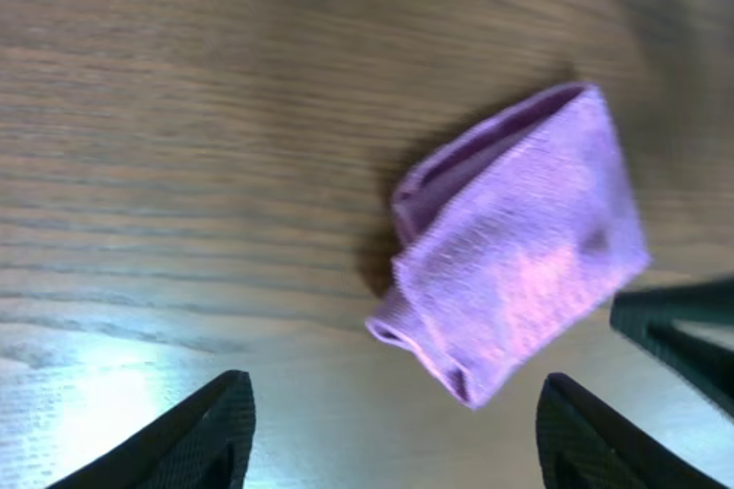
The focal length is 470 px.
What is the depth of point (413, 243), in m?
0.231
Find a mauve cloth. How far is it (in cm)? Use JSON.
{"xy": [519, 227], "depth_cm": 24.2}
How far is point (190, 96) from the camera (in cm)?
22.2
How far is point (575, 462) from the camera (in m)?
0.078
